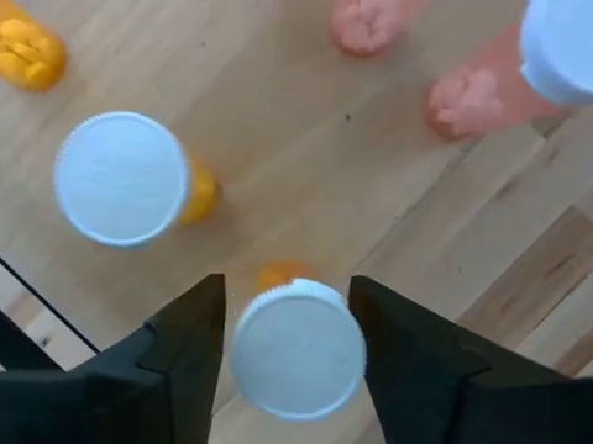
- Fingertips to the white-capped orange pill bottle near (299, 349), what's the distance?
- Approx. 3.2 centimeters
